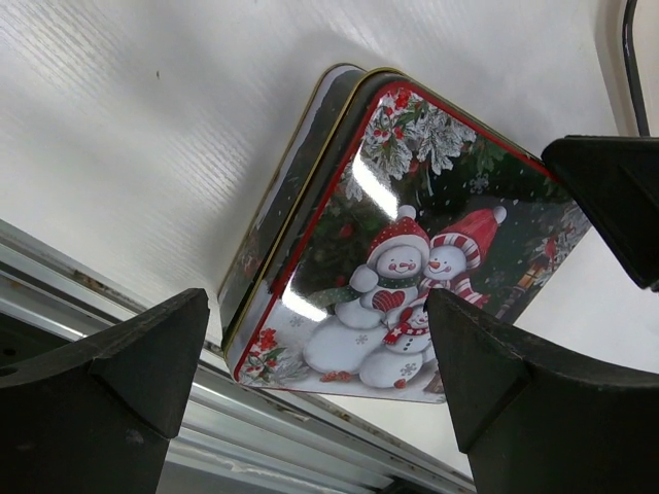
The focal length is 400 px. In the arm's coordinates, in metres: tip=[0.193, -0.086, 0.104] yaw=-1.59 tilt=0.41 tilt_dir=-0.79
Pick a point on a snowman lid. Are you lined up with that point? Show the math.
Snowman lid: pixel (404, 232)
Going straight down, the gripper lands at: (295, 246)
Offset right in the image ≈ 0.052 m
Offset up in the image ≈ -0.001 m
Image right, in the arm's axes = (cos(yaw), sin(yaw)) = (cos(-1.59), sin(-1.59)) = (-0.019, -1.000)
Image up, in the arm's axes = (-sin(yaw), cos(yaw)) = (1.000, -0.019)
Move = offset right × image right + offset up × image up = 0.052 × (-0.019, -1.000) + (-0.001) × (1.000, -0.019) = (-0.002, -0.052) m
Goal = tip + move = (0.193, -0.086) + (-0.002, -0.052) = (0.191, -0.138) m
Length of the move = √((-0.002)² + (-0.052)²) = 0.052 m
Lined up (within 0.02 m)? 0.052 ≥ 0.02, so no
